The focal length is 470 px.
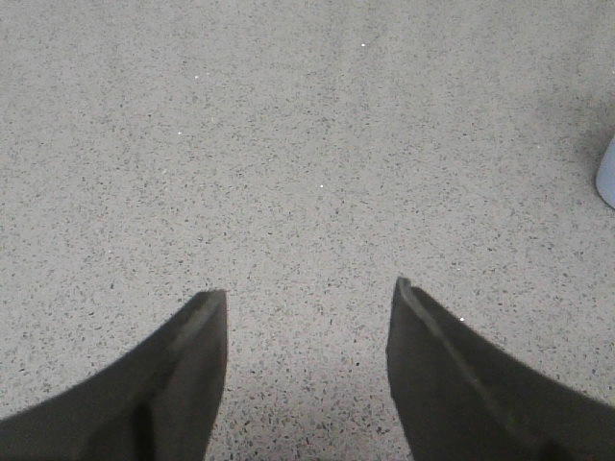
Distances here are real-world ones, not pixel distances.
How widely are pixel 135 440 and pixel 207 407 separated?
1.28 inches

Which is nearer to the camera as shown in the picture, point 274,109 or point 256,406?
point 256,406

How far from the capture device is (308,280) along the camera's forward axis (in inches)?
13.11

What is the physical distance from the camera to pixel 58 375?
291 mm

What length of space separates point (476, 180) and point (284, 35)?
0.255 m

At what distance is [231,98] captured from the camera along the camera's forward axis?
0.442 metres

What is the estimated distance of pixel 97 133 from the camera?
1.347 feet

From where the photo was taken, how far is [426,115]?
0.435 m

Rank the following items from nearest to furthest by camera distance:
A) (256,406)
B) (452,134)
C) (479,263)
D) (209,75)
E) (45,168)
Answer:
(256,406)
(479,263)
(45,168)
(452,134)
(209,75)

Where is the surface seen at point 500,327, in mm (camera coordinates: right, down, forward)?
(128, 79, 316)

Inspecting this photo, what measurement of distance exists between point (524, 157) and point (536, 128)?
4.1 centimetres

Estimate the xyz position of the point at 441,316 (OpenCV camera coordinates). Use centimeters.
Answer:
(2.8, 2.2, 9.9)

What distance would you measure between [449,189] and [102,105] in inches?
12.42

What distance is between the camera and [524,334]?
0.314 metres

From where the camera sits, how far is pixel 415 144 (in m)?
0.413

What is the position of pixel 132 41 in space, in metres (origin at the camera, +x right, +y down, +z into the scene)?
(-0.181, -0.172, 0.487)

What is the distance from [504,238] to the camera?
0.358 m

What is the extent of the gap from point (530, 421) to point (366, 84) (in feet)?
1.388

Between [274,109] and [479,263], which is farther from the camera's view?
[274,109]

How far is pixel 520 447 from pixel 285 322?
258mm

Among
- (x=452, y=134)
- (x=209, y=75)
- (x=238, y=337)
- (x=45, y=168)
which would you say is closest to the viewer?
(x=238, y=337)

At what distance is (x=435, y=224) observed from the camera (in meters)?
0.364

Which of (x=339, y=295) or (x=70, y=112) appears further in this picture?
(x=70, y=112)
